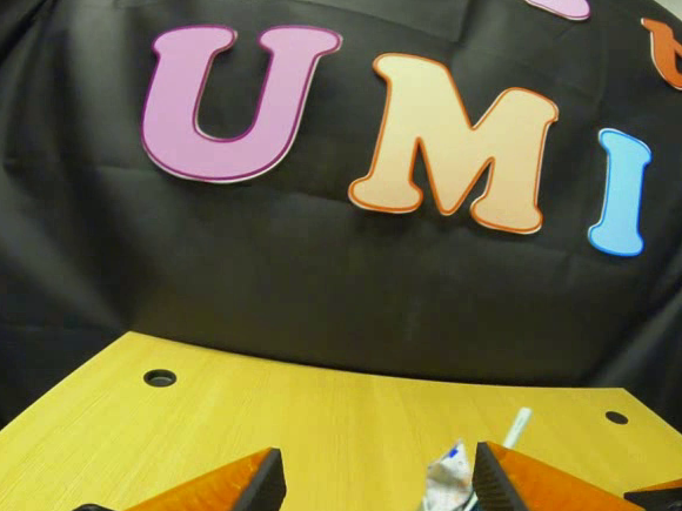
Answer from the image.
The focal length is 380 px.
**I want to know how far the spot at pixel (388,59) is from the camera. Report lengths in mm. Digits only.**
534

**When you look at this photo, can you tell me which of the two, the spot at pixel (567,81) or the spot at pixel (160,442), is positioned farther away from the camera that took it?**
spot at pixel (567,81)

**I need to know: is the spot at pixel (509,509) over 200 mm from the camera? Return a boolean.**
False

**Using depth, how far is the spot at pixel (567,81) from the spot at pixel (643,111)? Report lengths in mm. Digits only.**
245

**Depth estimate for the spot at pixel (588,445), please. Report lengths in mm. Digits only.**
474

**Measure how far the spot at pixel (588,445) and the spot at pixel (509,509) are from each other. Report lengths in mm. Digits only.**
614

